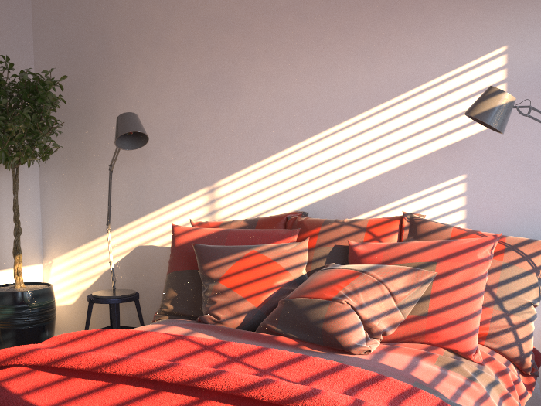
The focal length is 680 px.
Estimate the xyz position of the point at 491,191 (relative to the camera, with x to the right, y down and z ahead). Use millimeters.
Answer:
(1143, -59, 3580)

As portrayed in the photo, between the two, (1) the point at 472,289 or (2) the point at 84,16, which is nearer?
(1) the point at 472,289

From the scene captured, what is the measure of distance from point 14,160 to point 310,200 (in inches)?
71.7

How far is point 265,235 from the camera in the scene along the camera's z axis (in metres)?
3.70

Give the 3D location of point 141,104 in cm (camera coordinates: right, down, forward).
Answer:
(-87, -65, 459)

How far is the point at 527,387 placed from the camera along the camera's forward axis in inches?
119

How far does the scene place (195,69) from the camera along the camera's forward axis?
4378 millimetres

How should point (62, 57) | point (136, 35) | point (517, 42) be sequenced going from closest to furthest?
point (517, 42) → point (136, 35) → point (62, 57)

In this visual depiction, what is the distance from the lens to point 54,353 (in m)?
2.32

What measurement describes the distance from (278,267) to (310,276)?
0.73 ft

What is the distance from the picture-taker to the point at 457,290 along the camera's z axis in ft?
9.71

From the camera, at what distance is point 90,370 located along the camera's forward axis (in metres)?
2.25

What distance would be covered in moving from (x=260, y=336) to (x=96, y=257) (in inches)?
86.8

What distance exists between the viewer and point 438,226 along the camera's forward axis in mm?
3458

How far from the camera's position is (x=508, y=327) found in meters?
3.06

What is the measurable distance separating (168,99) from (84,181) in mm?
915

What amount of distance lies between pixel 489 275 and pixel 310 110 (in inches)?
57.1

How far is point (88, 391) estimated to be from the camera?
223 cm

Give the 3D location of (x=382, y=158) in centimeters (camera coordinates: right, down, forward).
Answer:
(62, -24, 384)

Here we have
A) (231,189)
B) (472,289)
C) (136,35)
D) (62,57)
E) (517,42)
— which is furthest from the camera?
(62,57)

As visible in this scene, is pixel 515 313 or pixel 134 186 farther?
pixel 134 186

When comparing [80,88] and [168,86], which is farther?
[80,88]

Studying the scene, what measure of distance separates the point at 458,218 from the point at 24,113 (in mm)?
2558
